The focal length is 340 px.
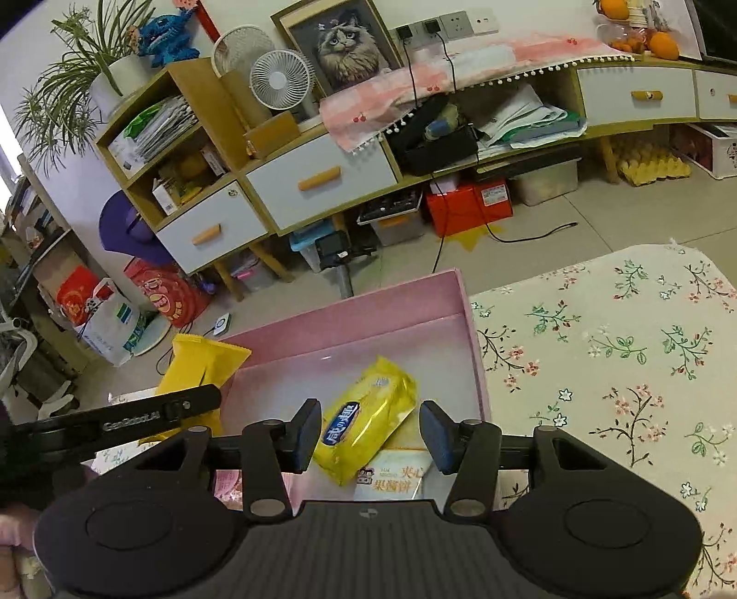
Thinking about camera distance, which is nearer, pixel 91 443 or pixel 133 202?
pixel 91 443

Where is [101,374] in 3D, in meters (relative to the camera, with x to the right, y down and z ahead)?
(-1.482, 0.271, 1.439)

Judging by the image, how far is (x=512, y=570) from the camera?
3.9 centimetres

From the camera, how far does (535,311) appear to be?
0.243 meters

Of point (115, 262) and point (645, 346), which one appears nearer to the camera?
point (645, 346)

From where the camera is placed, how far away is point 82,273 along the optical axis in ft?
3.840

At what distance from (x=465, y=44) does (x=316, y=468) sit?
1.067 m

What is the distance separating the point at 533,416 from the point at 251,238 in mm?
947

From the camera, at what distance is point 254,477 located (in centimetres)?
6.6

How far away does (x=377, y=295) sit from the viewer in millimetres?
267

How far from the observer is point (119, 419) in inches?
4.75

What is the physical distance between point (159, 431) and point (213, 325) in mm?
1107

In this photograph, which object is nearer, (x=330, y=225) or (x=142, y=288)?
(x=330, y=225)

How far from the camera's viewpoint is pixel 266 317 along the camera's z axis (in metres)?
1.038

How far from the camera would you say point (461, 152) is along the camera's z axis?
0.750 metres

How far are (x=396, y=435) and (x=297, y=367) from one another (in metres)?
0.131

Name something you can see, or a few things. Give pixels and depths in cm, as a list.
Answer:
- white biscuit packet (395, 479): 18.1 cm
- pink box (368, 314): 28.0 cm
- yellow chip packet (368, 414): 20.8 cm
- pink snack (226, 483): 20.9 cm
- floral tablecloth (621, 349): 18.8 cm

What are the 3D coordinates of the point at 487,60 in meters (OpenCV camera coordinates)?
(0.285, -0.645, 0.609)
